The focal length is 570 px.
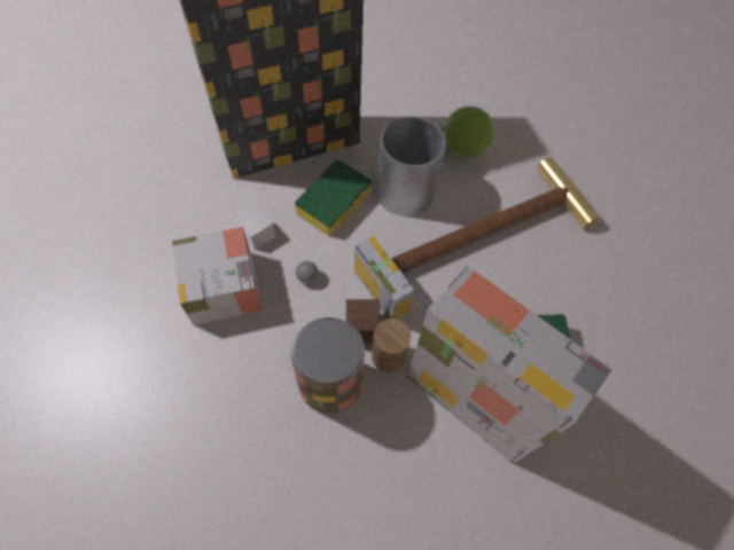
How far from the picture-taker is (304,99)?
2.327 feet

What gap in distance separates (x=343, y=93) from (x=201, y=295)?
0.311 metres

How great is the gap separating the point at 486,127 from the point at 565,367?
0.409m

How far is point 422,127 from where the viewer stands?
722 mm

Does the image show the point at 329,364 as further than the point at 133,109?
No

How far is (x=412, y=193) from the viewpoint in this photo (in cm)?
72.1

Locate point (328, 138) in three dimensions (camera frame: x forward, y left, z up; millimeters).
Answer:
(788, 53, 190)

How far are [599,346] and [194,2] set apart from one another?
586mm

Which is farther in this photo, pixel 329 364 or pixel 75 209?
pixel 75 209

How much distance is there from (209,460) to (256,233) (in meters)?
0.273

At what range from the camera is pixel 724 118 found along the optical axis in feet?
2.853

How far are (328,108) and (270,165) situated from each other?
12.0cm

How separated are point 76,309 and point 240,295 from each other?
0.214 m

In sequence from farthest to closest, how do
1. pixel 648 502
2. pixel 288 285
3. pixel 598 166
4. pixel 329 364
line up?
1. pixel 598 166
2. pixel 288 285
3. pixel 648 502
4. pixel 329 364

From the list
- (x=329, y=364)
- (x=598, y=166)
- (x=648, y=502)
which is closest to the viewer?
(x=329, y=364)

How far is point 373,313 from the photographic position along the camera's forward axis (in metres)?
0.658

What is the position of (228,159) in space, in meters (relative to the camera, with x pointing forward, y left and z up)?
(0.752, 0.183, 0.153)

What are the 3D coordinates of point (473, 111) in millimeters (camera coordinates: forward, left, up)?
(774, -144, 223)

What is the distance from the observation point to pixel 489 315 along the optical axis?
489mm

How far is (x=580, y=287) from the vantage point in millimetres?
727

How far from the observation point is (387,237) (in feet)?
2.469

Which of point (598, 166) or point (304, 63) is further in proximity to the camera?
point (598, 166)

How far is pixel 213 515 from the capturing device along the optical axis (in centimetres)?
59.0
